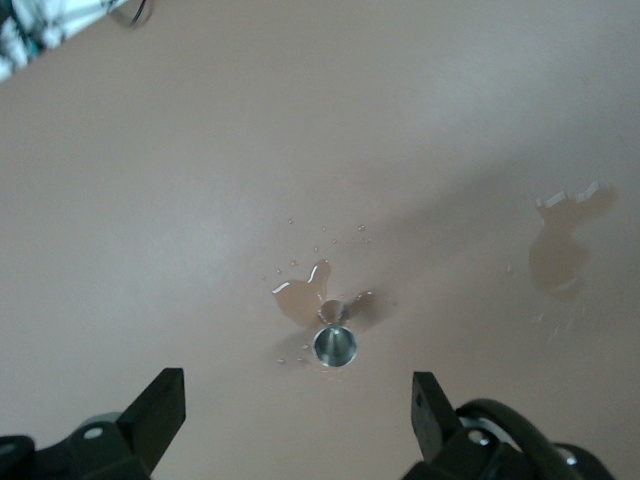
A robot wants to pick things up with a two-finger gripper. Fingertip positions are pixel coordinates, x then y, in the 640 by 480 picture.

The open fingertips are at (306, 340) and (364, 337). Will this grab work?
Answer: Yes

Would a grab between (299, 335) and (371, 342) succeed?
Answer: Yes

